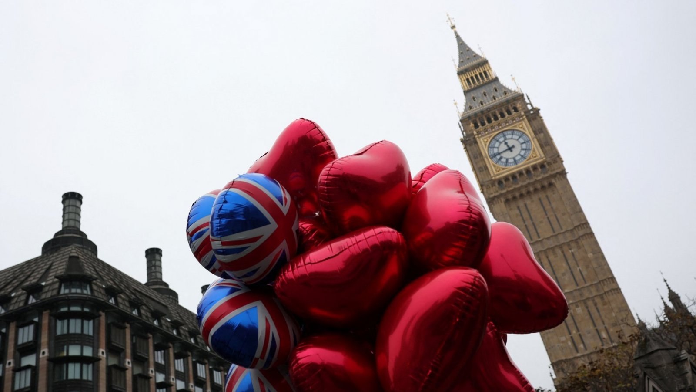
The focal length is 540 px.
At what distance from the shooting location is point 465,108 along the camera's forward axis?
63.8 metres

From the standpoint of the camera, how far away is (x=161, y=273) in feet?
186

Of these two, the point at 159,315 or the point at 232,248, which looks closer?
the point at 232,248

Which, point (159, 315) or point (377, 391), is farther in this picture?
point (159, 315)

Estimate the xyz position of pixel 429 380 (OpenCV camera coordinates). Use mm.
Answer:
(536, 1207, 3541)

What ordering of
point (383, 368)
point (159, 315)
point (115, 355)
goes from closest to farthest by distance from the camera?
point (383, 368), point (115, 355), point (159, 315)

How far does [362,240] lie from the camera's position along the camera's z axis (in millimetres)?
3885

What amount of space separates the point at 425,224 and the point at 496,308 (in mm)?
960

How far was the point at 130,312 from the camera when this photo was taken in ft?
113

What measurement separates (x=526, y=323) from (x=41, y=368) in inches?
1224

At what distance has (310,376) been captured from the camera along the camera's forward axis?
3734 millimetres

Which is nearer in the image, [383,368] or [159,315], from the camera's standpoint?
[383,368]

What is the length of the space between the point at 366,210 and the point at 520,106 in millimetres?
60055

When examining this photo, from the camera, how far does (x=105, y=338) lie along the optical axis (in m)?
31.7

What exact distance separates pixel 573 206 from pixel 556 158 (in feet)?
17.4

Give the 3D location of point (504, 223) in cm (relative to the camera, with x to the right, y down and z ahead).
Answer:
(148, 26, 514)

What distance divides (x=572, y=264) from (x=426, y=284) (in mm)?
55693

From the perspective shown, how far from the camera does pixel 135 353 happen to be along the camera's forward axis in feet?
111

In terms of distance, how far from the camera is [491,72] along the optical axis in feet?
220

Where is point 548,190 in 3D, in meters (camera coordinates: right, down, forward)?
(21.21, -0.53, 57.34)

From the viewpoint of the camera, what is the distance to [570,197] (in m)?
57.0

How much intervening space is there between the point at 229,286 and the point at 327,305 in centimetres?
96

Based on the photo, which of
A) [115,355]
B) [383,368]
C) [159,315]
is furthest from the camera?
[159,315]
